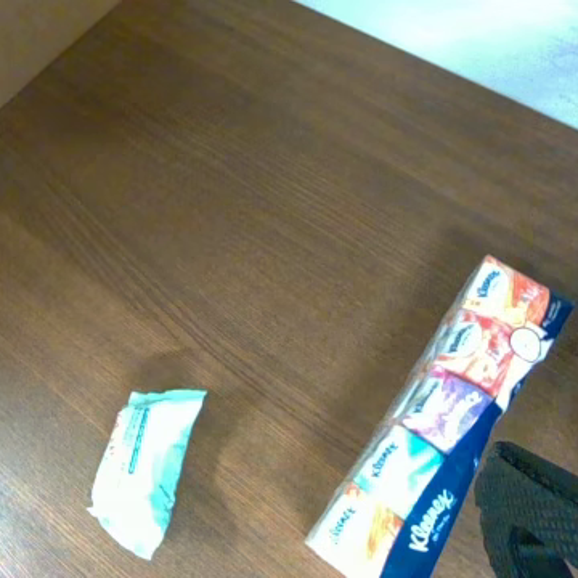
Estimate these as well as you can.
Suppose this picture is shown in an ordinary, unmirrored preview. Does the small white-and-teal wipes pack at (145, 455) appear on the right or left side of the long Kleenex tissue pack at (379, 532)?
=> left
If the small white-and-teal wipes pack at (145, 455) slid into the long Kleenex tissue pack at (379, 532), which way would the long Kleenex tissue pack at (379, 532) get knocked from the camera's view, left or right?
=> right
